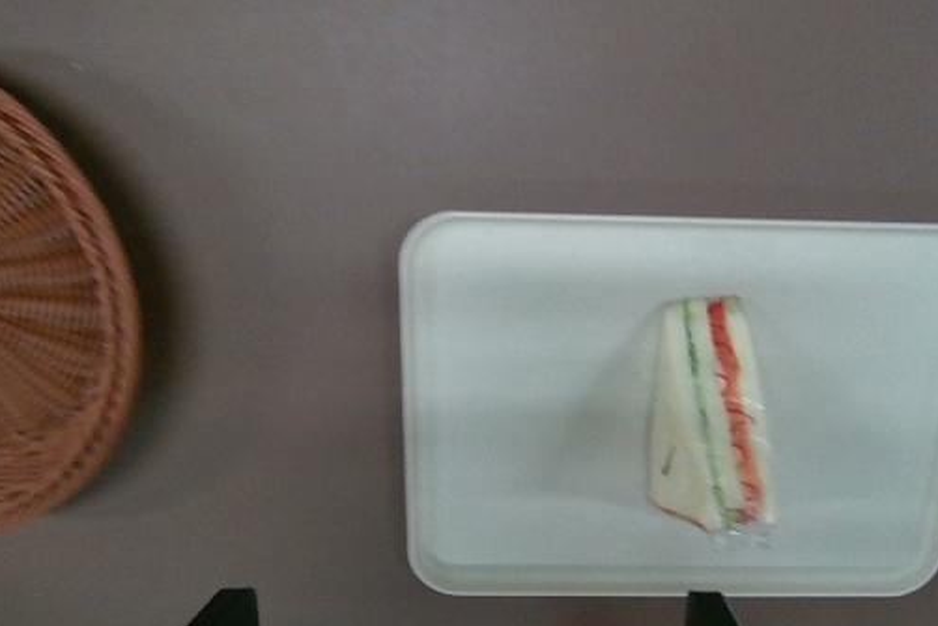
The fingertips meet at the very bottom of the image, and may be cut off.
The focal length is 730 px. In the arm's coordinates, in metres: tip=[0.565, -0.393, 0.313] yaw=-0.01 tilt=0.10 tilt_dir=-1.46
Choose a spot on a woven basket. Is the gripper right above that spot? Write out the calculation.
Woven basket: at (34, 320)
Going straight down, the gripper lands at: (503, 318)
Gap right in the picture: about -0.287 m
Gap up in the picture: about 0.008 m
Picture right, in the arm's axes = (cos(yaw), sin(yaw)) = (cos(-0.01), sin(-0.01)) = (1.000, -0.010)
Picture up, in the arm's axes = (-sin(yaw), cos(yaw)) = (0.010, 1.000)
Move = gap right * picture right + gap up * picture up = -0.287 * (1.000, -0.010) + 0.008 * (0.010, 1.000) = (-0.287, 0.011) m
New position = tip + move = (0.565, -0.393) + (-0.287, 0.011) = (0.278, -0.382) m
Length of the move = sqrt((-0.287)^2 + 0.011^2) = 0.287 m
Lined up (within 0.02 m)? 0.287 >= 0.02, so no
